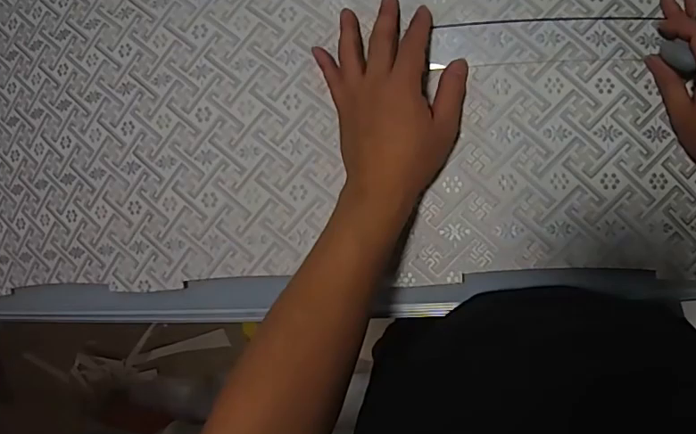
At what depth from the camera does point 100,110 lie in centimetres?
55.6

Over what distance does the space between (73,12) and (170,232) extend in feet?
0.96

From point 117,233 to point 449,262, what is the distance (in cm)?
35.3

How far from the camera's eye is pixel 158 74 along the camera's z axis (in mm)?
533

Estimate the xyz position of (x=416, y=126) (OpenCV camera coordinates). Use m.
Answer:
(0.054, -0.072, 0.431)

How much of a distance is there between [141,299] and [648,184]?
535 mm

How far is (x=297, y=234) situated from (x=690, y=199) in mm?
369

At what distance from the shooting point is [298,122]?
0.50m

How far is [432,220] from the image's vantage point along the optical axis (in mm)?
487

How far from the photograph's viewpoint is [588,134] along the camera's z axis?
1.461 feet

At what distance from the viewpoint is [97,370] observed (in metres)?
1.74

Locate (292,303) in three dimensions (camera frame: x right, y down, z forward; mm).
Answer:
(-41, 63, 397)

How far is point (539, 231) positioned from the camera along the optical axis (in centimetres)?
46.6

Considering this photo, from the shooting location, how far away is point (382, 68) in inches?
17.34

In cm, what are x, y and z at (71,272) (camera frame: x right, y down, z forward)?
(-33.0, 6.0, 59.1)

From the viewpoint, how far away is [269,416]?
340 mm
